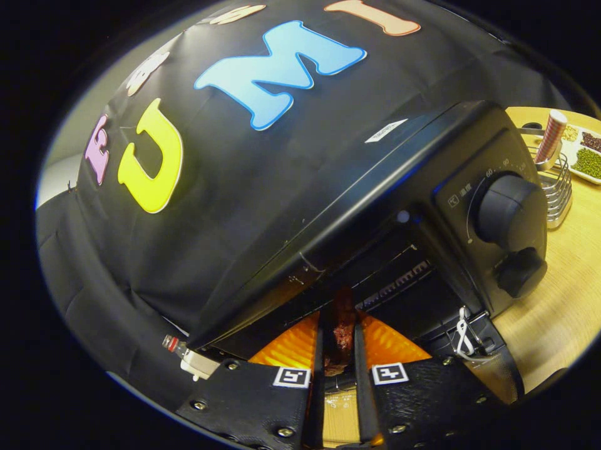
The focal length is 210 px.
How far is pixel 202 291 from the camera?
560 mm

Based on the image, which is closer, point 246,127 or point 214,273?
point 246,127

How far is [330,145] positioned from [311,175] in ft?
0.254

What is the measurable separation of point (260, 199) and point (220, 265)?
10.25 inches

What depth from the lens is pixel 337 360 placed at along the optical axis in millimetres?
94

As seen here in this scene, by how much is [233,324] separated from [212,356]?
13.2 centimetres

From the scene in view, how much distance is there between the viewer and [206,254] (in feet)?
1.702

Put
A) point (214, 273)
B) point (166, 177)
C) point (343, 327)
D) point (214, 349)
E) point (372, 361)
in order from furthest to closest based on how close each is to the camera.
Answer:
point (214, 273) > point (166, 177) > point (214, 349) > point (343, 327) > point (372, 361)

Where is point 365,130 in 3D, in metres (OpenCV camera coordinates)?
(0.119, -0.211, 0.337)

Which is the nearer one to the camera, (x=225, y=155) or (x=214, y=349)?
(x=214, y=349)

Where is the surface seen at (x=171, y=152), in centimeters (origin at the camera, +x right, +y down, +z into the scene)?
(-33.2, -20.4, 39.7)

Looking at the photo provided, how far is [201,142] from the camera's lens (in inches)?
15.55

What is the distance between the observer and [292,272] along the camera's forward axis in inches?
3.25

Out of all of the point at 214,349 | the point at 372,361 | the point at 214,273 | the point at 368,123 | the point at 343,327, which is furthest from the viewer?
the point at 214,273

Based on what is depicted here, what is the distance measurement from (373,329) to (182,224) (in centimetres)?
54.2

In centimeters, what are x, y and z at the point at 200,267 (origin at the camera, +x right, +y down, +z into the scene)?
(-31.0, 14.2, 54.3)

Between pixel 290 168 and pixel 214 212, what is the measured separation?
224mm

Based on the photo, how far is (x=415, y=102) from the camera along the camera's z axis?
0.286m

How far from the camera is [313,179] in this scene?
393mm

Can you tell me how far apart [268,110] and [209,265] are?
48.4 centimetres

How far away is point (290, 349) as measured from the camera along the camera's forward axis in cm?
9.0

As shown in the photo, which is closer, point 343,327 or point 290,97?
point 343,327

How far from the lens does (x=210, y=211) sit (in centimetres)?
46.2
